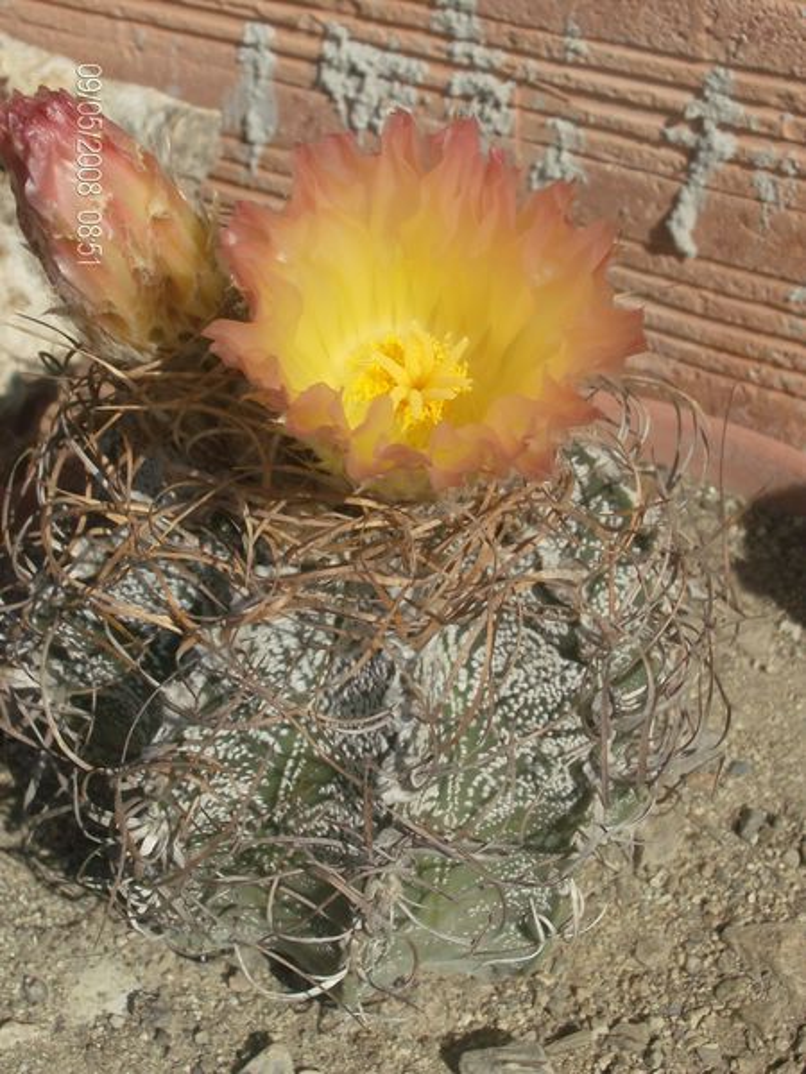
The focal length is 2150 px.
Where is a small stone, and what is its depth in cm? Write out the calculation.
Pixel: (505, 1060)
Edges: (459, 1062), (547, 1058)
Apparent size = √((547 − 459)² + (1062 − 1058)²) = 88 px
Physical size ≈ 1.7 cm
Depth = focal length × physical size ÷ apparent size = 2150 × 1.7 ÷ 88 = 41.5 cm
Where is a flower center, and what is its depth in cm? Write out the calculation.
Pixel: (407, 376)
Edges: (344, 387), (466, 367)
Apparent size = √((466 − 344)² + (387 − 367)²) = 124 px
Physical size ≈ 2.1 cm
Depth = focal length × physical size ÷ apparent size = 2150 × 2.1 ÷ 124 = 36.4 cm
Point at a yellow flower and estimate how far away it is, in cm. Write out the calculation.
Pixel: (421, 310)
Edges: (224, 246), (615, 367)
Apparent size = √((615 − 224)² + (367 − 246)²) = 409 px
Physical size ≈ 6.8 cm
Depth = focal length × physical size ÷ apparent size = 2150 × 6.8 ÷ 409 = 35.7 cm
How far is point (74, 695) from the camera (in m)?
0.41
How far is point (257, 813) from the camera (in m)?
0.39
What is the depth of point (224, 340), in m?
0.34
